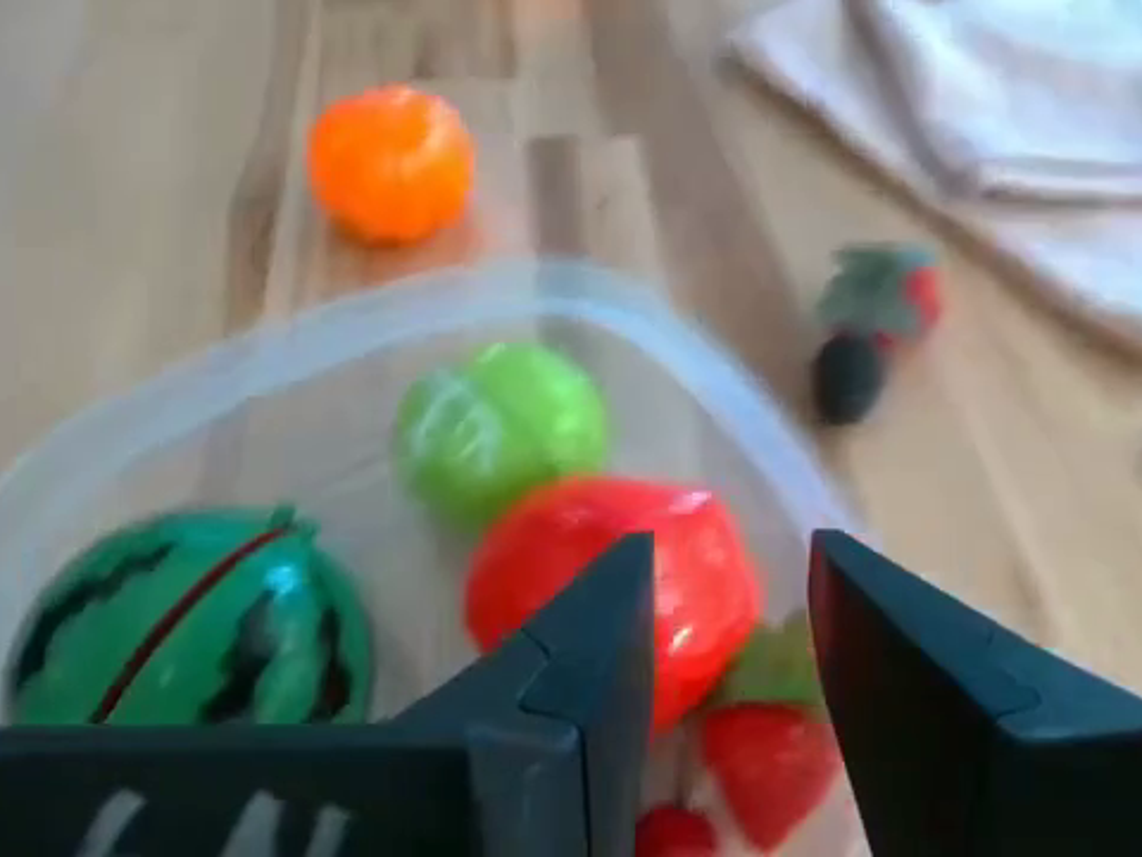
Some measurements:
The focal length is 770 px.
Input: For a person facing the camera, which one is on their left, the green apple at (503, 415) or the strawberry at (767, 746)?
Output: the strawberry
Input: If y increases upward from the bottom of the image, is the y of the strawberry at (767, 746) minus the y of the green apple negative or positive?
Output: negative
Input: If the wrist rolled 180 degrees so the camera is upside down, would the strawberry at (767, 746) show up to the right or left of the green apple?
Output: left
